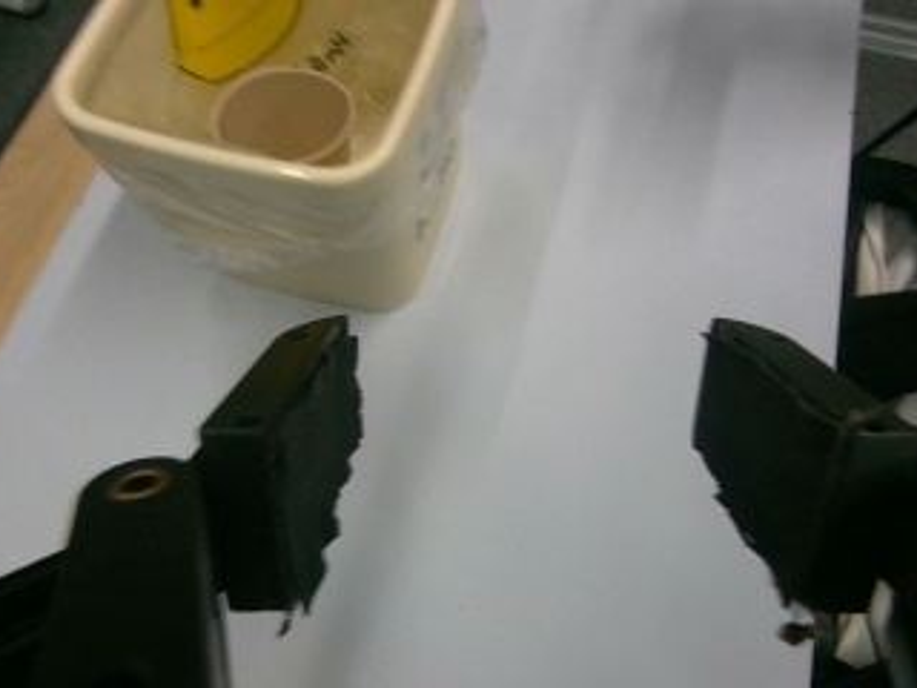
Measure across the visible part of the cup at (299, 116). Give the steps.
Physical size ≈ 7.4 cm
Endpoints: (216, 116), (351, 116)
Apparent size = 351 − 216 = 135 px
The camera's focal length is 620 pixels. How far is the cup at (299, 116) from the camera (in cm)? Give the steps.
Distance = focal length × physical size / apparent size = 620 × 7.4 / 135 = 34.0 cm
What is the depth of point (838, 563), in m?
0.073
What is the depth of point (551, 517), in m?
0.341
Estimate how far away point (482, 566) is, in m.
0.333
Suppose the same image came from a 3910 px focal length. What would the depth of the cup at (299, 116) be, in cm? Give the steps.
Distance = focal length × physical size / apparent size = 3910 × 7.4 / 135 = 214.3 cm
